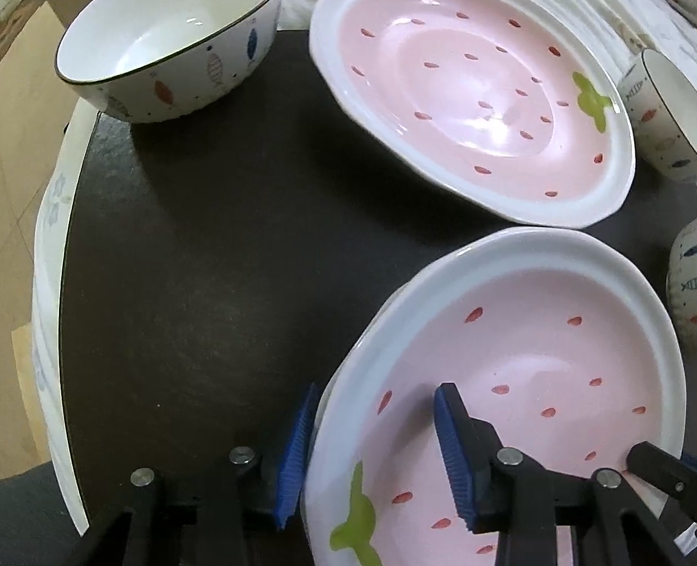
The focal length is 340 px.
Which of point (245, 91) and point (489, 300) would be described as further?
point (245, 91)

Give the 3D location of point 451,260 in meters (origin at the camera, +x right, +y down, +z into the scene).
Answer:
(0.035, -0.008, 0.114)

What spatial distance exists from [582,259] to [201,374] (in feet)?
0.574

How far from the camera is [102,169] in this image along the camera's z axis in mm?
145

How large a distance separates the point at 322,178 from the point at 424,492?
0.146 metres

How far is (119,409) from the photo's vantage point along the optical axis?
128 mm

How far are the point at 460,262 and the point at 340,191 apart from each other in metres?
0.067

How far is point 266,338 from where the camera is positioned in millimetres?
140

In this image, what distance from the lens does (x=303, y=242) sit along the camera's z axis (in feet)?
0.485

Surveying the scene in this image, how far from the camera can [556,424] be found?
135 mm

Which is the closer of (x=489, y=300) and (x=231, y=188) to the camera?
(x=489, y=300)

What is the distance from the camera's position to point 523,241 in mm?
121

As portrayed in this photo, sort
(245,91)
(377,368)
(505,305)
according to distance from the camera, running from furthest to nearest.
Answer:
1. (245,91)
2. (505,305)
3. (377,368)

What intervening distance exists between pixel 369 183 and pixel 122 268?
0.125 meters

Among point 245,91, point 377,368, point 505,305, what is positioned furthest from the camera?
point 245,91

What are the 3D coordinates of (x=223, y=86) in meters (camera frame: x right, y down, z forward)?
(-0.052, -0.080, 0.117)

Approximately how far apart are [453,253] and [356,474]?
0.279ft

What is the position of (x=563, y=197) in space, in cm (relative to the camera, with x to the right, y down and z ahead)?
(11.1, -4.7, 15.0)

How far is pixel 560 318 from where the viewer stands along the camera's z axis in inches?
5.40

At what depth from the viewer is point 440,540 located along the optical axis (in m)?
0.117

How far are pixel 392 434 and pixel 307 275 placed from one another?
0.074 m

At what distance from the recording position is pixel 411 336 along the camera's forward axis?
0.377 ft

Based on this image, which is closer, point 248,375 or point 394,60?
point 248,375
